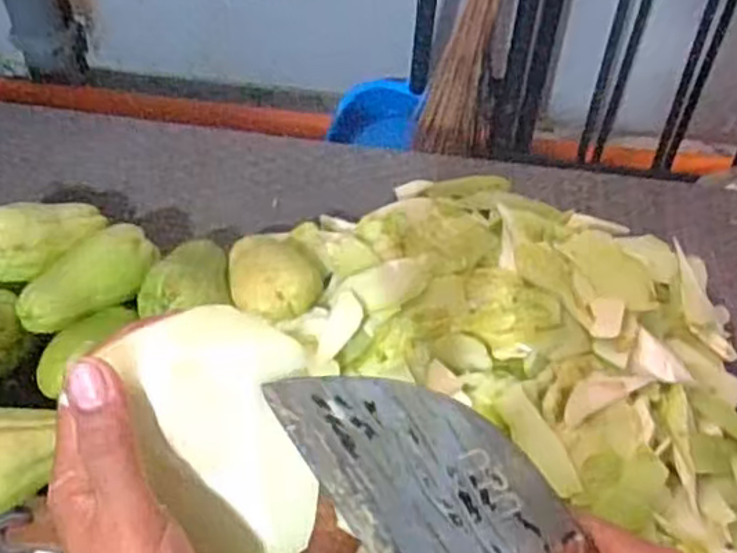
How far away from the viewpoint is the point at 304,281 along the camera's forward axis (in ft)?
2.524

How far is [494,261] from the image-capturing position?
74.5 centimetres

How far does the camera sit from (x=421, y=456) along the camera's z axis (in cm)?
29.5

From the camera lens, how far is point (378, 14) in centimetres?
146.5

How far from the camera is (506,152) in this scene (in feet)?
4.362

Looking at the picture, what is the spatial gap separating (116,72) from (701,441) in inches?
50.45

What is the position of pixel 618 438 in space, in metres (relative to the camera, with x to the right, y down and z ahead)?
(0.215, 0.140, 0.680)

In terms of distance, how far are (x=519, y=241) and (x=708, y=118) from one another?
966mm

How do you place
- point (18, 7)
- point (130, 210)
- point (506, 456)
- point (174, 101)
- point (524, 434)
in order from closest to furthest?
point (506, 456)
point (524, 434)
point (130, 210)
point (18, 7)
point (174, 101)

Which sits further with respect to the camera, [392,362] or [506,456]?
[392,362]

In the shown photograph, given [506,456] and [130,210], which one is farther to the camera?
[130,210]

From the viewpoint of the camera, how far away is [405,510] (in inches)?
12.08

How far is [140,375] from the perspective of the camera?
0.293 m

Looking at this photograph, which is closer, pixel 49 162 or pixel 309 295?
pixel 309 295

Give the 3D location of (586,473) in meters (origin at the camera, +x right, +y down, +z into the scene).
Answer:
(0.184, 0.166, 0.664)

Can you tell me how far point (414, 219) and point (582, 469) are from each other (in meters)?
0.306

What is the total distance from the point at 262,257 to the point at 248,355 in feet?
1.649

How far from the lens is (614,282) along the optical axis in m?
0.718

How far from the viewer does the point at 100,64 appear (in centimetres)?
156.7

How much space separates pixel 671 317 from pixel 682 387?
0.101 meters

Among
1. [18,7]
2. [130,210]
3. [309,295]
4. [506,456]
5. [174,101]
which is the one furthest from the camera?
[174,101]

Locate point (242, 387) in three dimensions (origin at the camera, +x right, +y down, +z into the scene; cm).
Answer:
(-4.7, 4.2, 30.3)

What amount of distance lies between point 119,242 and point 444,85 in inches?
28.29
